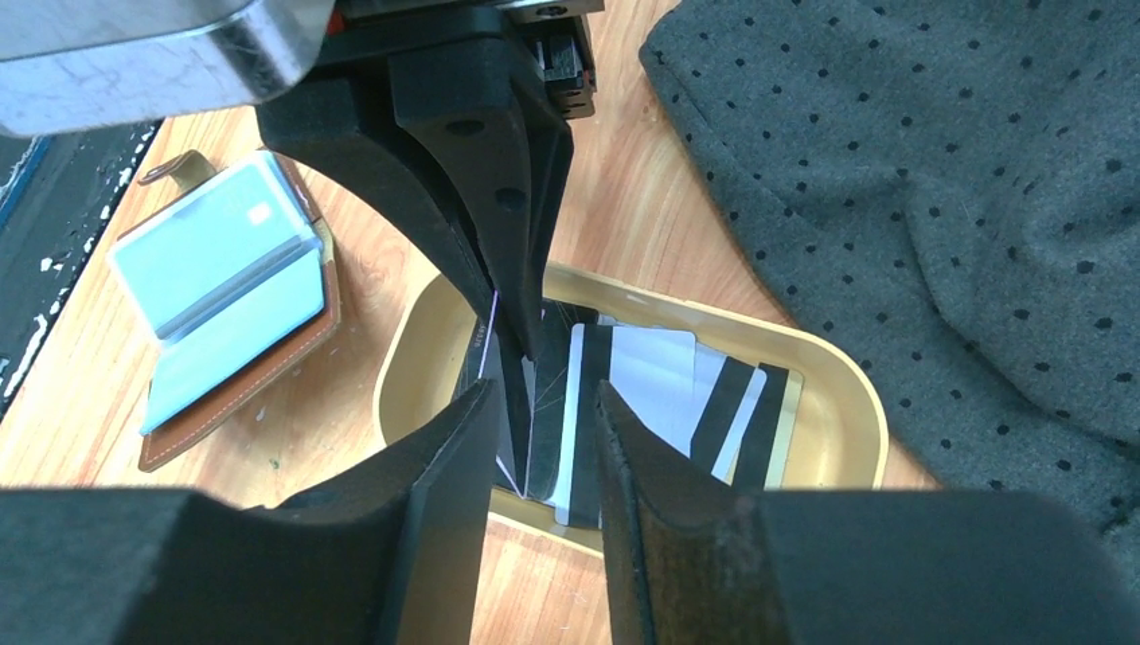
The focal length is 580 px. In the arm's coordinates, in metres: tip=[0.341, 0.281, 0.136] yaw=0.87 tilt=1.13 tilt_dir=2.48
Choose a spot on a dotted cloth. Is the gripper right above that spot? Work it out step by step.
Dotted cloth: at (908, 131)
Spot straight below the gripper: (571, 426)
Offset right in the picture ≈ 0.150 m
Offset up in the picture ≈ 0.126 m
Picture right, in the arm's axes = (cos(yaw), sin(yaw)) = (cos(0.87), sin(0.87)) = (0.645, 0.764)
Picture up, in the arm's axes = (-sin(yaw), cos(yaw)) = (-0.764, 0.645)
Move = offset right × picture right + offset up × picture up = 0.150 × (0.645, 0.764) + 0.126 × (-0.764, 0.645) = (0.000, 0.196) m
Goal = tip + move = (0.341, 0.281) + (0.000, 0.196) = (0.341, 0.477) m
Distance to move = √(0.000² + 0.196²) = 0.196 m
Lined up (within 0.02 m)? 0.196 ≥ 0.02, so no
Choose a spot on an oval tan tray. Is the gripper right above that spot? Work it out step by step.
Oval tan tray: at (836, 453)
Spot straight below the gripper: (571, 426)
Offset right in the picture ≈ 0.110 m
Offset up in the picture ≈ -0.011 m
Picture right, in the arm's axes = (cos(yaw), sin(yaw)) = (cos(0.87), sin(0.87)) = (0.645, 0.764)
Picture up, in the arm's axes = (-sin(yaw), cos(yaw)) = (-0.764, 0.645)
Move = offset right × picture right + offset up × picture up = 0.110 × (0.645, 0.764) + (-0.011) × (-0.764, 0.645) = (0.079, 0.077) m
Goal = tip + move = (0.341, 0.281) + (0.079, 0.077) = (0.420, 0.358) m
Distance to move = √(0.079² + 0.077²) = 0.110 m
Lined up (within 0.02 m)? 0.110 ≥ 0.02, so no
